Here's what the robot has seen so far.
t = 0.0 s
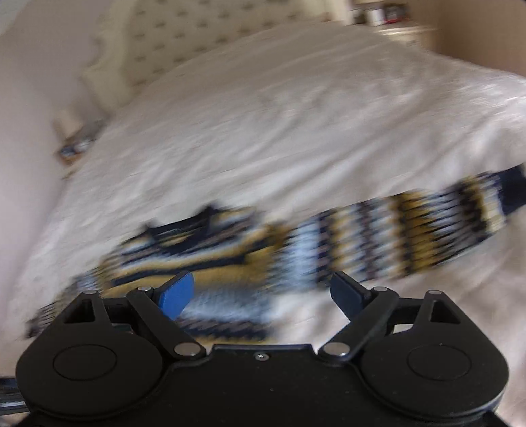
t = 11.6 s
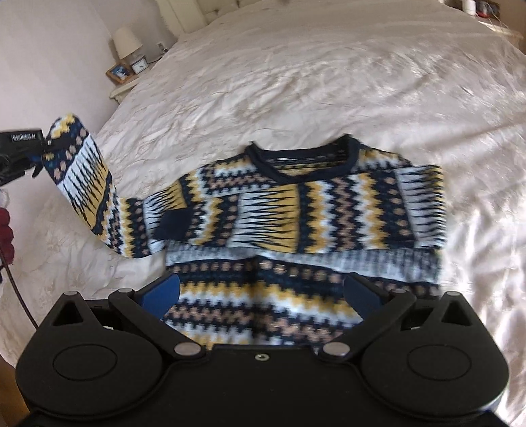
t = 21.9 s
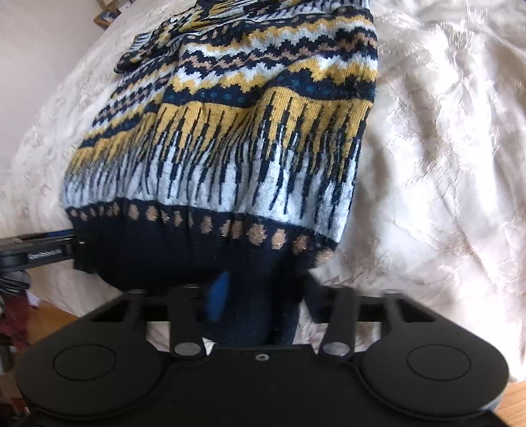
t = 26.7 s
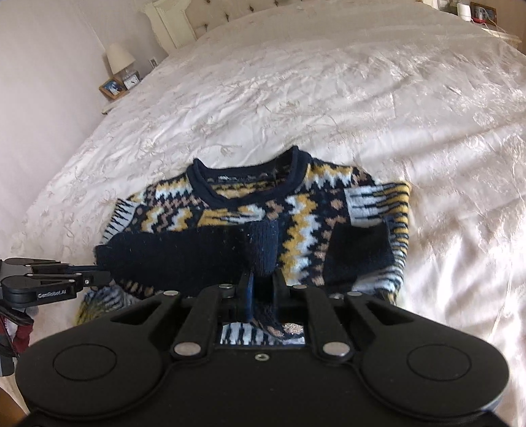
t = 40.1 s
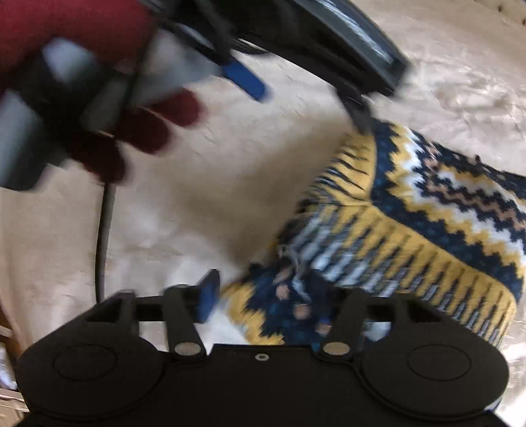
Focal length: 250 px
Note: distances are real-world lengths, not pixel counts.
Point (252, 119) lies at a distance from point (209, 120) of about 6.2 centimeters.
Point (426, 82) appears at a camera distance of 31.8 centimeters.
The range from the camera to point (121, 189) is 28.8 centimeters.
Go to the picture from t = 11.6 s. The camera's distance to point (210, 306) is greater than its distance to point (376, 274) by 4.8 centimeters.
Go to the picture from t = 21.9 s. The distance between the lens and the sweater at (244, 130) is 16.7 centimeters.
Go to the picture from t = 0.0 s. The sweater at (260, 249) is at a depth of 38.3 centimeters.
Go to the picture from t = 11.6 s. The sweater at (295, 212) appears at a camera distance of 35.2 centimeters.
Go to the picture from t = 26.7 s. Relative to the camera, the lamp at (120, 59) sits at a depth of 142.2 centimeters.
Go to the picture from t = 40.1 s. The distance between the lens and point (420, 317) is 7.1 centimeters.
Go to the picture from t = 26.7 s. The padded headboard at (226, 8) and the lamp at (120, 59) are 88.6 centimeters apart.
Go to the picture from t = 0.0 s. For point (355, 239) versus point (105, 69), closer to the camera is point (355, 239).
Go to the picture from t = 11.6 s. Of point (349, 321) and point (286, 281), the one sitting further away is point (286, 281).
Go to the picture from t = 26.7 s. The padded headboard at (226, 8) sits 120.2 centimeters from the camera.
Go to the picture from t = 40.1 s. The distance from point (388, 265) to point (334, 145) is 14.3 centimeters.
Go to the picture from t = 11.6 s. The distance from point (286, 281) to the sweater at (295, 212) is 10.2 centimeters.
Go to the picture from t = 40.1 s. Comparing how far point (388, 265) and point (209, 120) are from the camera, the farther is point (209, 120).
